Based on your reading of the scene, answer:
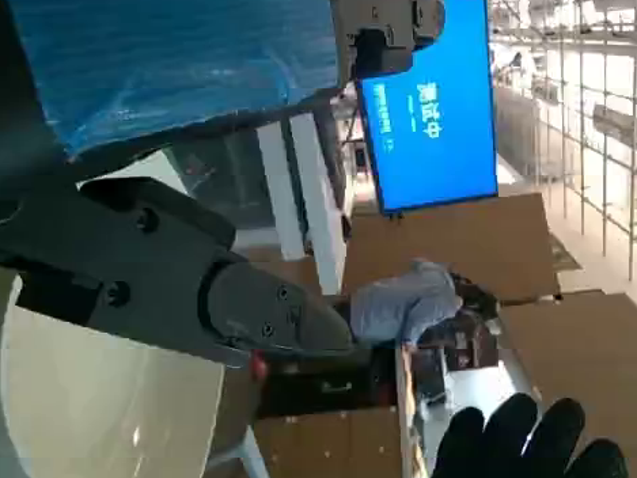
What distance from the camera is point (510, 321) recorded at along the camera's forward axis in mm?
3334

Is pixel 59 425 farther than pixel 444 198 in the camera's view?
No

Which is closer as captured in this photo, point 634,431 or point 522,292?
point 634,431

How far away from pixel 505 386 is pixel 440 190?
2.177m

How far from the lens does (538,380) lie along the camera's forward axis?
2.779 m

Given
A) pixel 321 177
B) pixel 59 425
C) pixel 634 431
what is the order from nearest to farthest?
pixel 59 425, pixel 321 177, pixel 634 431

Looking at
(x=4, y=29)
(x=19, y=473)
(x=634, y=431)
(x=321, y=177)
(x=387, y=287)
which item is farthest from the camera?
(x=387, y=287)

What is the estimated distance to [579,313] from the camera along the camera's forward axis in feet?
10.753

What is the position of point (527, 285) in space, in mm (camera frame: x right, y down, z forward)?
(1533, 343, 3811)

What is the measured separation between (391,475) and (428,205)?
138.1cm

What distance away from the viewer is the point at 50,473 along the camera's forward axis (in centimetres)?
30.8

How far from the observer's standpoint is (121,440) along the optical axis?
0.378m

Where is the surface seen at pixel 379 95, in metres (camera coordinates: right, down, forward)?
(0.168, -0.390, 1.430)

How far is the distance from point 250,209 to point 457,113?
0.733 m

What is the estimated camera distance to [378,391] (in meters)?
2.915

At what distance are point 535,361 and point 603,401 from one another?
0.436 metres

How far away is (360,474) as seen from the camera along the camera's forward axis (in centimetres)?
239.7

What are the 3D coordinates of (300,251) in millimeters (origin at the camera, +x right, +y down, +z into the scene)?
(-45, 34, 1460)

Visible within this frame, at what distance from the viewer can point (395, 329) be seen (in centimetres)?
326.0

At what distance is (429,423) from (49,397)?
3.171 metres

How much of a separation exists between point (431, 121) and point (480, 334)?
245.4 centimetres

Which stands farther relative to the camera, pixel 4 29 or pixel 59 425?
pixel 59 425

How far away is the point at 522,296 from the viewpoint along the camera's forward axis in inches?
148.02
